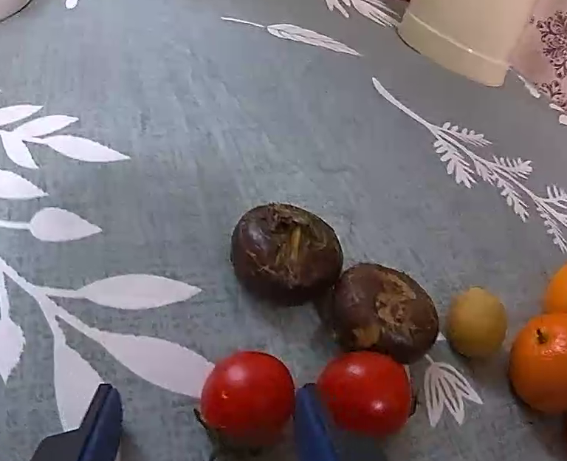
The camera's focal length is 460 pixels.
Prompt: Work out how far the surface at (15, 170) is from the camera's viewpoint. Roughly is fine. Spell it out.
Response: eighteen centimetres

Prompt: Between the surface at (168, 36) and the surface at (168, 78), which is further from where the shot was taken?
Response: the surface at (168, 36)

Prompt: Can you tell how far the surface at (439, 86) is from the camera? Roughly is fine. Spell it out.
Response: thirty-five centimetres

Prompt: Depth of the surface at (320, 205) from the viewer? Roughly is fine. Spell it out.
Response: twenty-one centimetres

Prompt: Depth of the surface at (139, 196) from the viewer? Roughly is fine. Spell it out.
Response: eighteen centimetres

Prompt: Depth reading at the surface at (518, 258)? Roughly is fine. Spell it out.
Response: twenty-two centimetres

